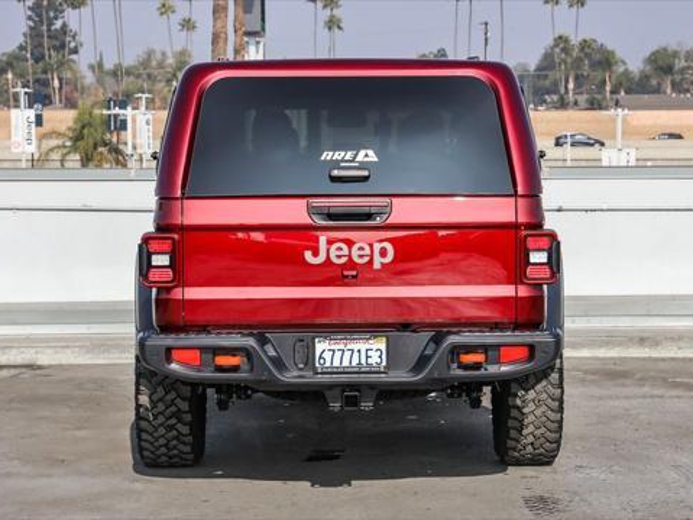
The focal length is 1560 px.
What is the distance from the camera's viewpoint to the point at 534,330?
763cm

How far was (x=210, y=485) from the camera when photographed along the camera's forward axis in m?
8.20

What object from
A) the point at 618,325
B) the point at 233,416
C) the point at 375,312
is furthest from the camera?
the point at 618,325

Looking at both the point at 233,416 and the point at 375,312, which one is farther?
the point at 233,416

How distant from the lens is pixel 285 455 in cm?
906

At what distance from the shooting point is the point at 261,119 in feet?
25.3

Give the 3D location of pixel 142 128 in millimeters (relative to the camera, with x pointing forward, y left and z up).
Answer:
(35604, 4633, 2991)

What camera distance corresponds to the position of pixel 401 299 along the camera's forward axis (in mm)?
7535

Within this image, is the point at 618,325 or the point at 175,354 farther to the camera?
the point at 618,325

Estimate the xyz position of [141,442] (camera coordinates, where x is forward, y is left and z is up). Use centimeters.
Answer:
(841, 110, -98)

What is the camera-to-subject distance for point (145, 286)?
25.3 feet

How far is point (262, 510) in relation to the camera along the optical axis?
24.9ft

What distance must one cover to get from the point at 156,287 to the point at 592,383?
5.07m

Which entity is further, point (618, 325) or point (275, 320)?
point (618, 325)

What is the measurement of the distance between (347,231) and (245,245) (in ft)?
1.63

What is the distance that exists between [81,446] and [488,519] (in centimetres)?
305

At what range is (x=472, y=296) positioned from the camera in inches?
297

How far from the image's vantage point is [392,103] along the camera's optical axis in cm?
777

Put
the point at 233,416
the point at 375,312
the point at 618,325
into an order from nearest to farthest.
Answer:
the point at 375,312 → the point at 233,416 → the point at 618,325

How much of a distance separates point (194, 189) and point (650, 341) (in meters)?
6.73

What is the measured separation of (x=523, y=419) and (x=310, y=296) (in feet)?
4.97

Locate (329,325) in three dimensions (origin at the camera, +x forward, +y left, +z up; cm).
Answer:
(756, 8, -31)

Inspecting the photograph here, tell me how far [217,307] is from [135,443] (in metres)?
2.08
